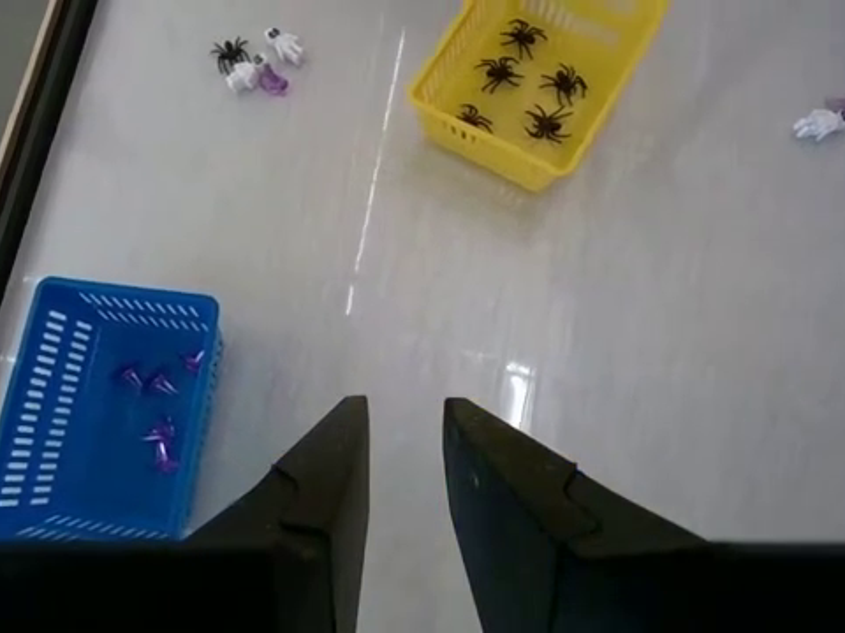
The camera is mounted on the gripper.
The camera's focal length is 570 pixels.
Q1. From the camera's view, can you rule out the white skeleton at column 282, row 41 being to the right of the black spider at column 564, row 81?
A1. yes

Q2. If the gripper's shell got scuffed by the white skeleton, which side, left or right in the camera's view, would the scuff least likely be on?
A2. right

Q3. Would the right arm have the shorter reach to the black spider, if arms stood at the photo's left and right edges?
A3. yes

